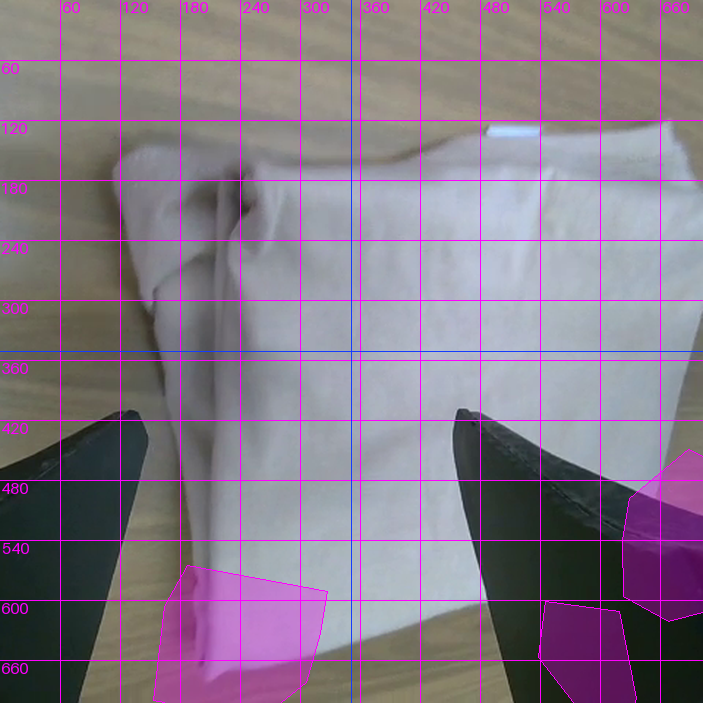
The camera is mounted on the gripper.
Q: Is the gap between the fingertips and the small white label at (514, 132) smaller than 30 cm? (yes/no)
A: Yes.
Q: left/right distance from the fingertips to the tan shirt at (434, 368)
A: 5.3 cm to the right.
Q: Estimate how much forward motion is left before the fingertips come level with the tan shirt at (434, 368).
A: 6.4 cm.
